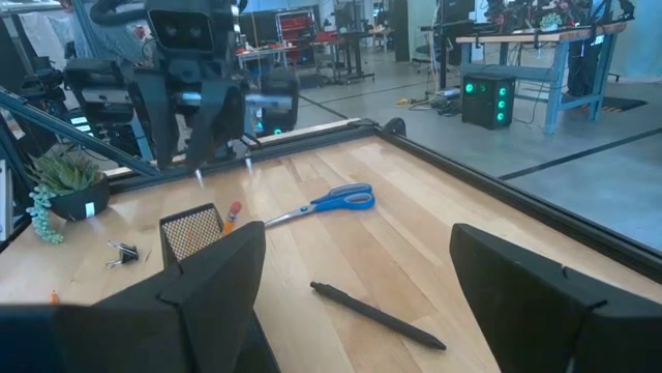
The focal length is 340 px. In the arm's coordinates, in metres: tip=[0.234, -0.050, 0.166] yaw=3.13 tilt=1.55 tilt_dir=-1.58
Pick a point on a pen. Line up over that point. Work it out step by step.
Pen: pixel (378, 315)
Going straight down, the gripper lands: below the image
Gap right in the image ≈ 0.009 m
Gap up in the image ≈ 0.150 m
Image right, in the arm's axes = (cos(yaw), sin(yaw)) = (cos(3.13), sin(3.13)) = (-1.000, 0.012)
Image up, in the arm's axes = (-sin(yaw), cos(yaw)) = (-0.012, -1.000)
Move = gap right × image right + gap up × image up = 0.009 × (-1.000, 0.012) + 0.150 × (-0.012, -1.000) = (-0.011, -0.150) m
New position = tip + move = (0.234, -0.050) + (-0.011, -0.150) = (0.223, -0.200) m
Length of the move = √((-0.011)² + (-0.150)²) = 0.150 m
Lined up before the move (within 0.02 m)? 0.150 ≥ 0.02, so no
